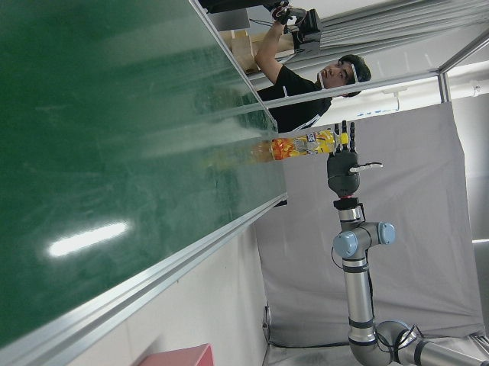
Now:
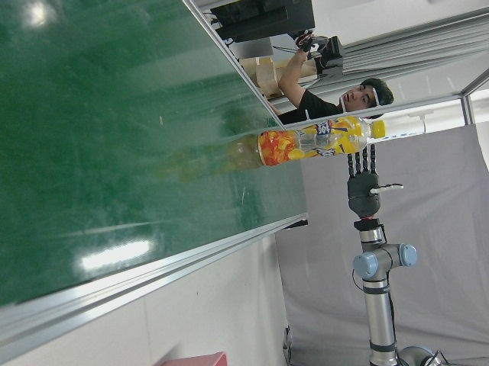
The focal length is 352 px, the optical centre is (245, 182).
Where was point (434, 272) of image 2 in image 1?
[409, 248]
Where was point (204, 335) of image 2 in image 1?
[185, 323]
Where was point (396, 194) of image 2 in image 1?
[374, 172]
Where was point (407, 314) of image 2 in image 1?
[383, 289]
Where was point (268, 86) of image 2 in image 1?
[244, 61]
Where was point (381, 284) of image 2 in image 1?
[361, 263]
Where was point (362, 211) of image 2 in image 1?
[342, 190]
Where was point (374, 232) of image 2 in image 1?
[353, 211]
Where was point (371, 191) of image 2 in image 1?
[351, 170]
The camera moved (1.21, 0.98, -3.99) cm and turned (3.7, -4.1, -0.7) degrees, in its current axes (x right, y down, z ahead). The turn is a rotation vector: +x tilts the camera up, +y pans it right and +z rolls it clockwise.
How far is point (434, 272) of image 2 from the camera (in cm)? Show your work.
In image 1: (409, 248)
Lens distortion: small
With the camera's turn undone = (409, 248) rotated by (-3.7, 4.1, 0.7) degrees = (443, 277)
Shift in x = 443 − 434 = 9 px, too small to triangulate
Estimated depth ≈ 150.4 cm
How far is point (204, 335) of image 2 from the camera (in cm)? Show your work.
In image 1: (185, 323)
Lens distortion: small
With the camera's turn undone = (185, 323) rotated by (-3.7, 4.1, 0.7) degrees = (207, 348)
Shift in y = 348 − 335 = 13 px
Pixels from centre = 348 − 182 = 166 px
Depth = (focal length × move down − pixels from centre × move ahead) ÷ shift = (352 × 0.98 − 166 × (-3.99)) ÷ 13 = (344.96 − (-662.34)) ÷ 13 = 1007.3 ÷ 13 = 77.5 cm
